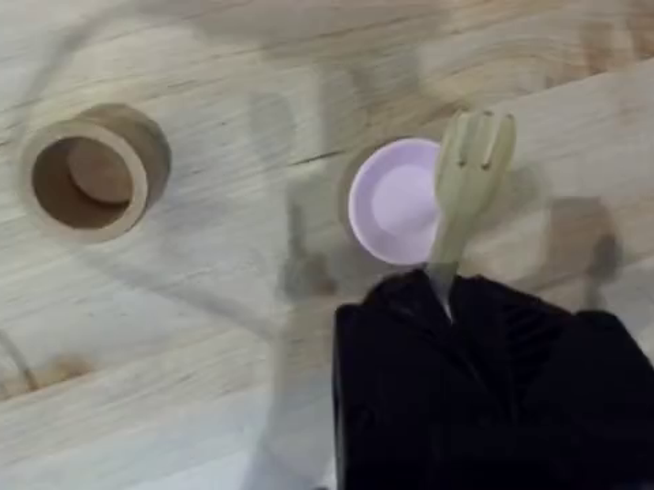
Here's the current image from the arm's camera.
Operator: Between the pink plate seen at x=388, y=204 and the pale wooden fork seen at x=470, y=169, what's the distance?
Robot: Roughly 0.127 meters
Operator: Compute the depth of the pale wooden fork seen at x=470, y=169 in camera coordinates.
Robot: Roughly 0.187 meters
Operator: The surface at x=6, y=297 closer than 0.47 meters to the lens? (yes/no)
Robot: Yes
